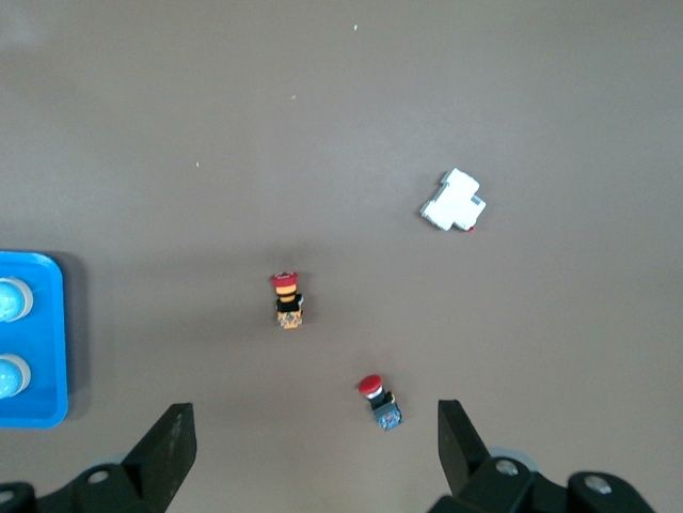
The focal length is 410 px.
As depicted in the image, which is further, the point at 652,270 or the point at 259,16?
the point at 652,270

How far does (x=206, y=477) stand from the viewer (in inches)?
25.90

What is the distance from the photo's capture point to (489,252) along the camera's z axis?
615 millimetres

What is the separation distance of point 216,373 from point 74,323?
0.743 ft

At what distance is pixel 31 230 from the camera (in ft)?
1.968

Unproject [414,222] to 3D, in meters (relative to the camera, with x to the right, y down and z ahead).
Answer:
(0.104, -0.052, 0.608)

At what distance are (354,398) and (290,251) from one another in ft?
0.815

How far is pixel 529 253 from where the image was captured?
0.616 m

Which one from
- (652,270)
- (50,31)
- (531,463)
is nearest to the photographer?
(50,31)

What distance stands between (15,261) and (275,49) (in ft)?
1.543

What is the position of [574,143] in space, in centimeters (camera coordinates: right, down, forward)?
(33.4, -16.6, 59.4)

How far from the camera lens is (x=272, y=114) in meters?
0.584

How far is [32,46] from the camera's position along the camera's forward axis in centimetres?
56.7

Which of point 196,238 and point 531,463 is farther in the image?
point 531,463

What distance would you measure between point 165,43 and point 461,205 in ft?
1.535

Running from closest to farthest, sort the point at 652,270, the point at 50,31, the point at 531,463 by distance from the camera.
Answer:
the point at 50,31, the point at 652,270, the point at 531,463

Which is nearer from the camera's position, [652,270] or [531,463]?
[652,270]

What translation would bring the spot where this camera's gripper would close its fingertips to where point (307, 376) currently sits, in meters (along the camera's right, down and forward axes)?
(-0.045, 0.123, 0.473)

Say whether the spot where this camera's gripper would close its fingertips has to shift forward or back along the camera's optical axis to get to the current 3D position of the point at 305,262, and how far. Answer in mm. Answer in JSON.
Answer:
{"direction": "forward", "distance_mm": 449}

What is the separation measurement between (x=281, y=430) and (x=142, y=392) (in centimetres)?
22.3

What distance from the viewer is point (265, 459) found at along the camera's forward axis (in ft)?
2.148

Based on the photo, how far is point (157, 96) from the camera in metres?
0.577

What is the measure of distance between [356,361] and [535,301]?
0.940 ft

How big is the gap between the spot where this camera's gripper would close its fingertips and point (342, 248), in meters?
0.454

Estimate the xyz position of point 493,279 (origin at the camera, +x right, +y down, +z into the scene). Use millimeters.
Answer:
(225, 32, 620)

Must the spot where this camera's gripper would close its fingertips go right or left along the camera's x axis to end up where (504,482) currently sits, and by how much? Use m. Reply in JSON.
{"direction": "right", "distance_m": 0.049}

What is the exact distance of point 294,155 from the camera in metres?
0.592
